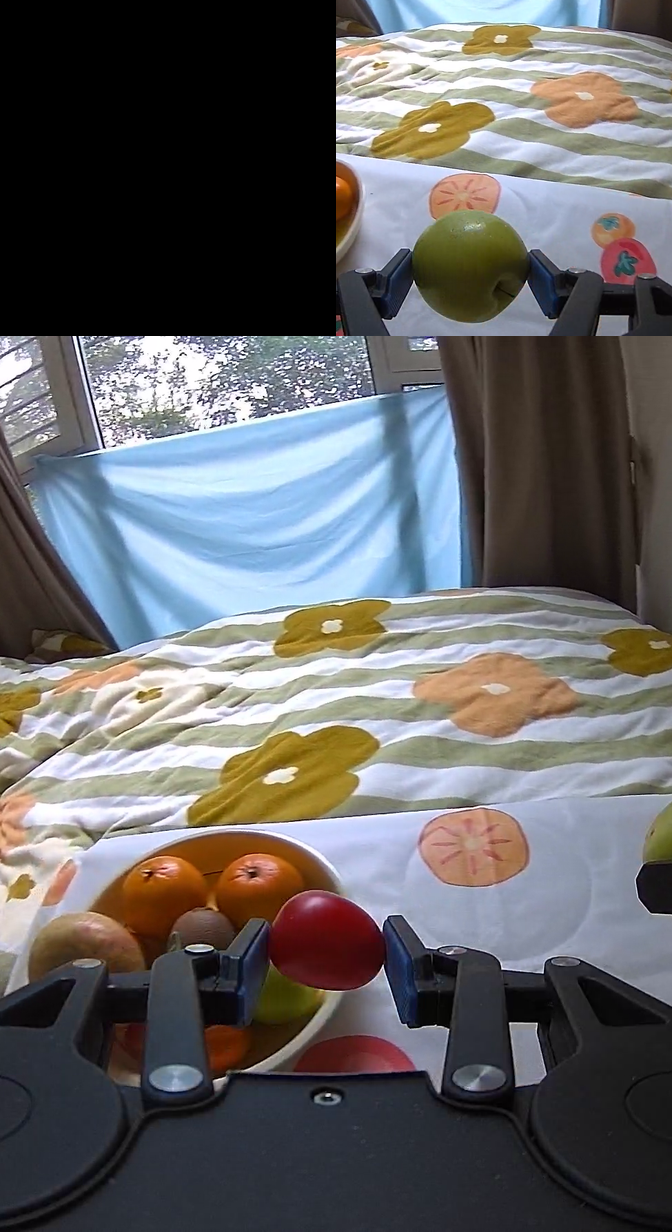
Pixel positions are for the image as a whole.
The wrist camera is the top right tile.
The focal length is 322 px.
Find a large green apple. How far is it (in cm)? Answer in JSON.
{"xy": [470, 266], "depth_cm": 11.7}
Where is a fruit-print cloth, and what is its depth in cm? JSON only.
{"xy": [549, 208], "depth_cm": 33.9}
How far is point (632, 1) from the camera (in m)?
1.049
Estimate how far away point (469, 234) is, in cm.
12.3
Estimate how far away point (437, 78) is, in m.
0.987
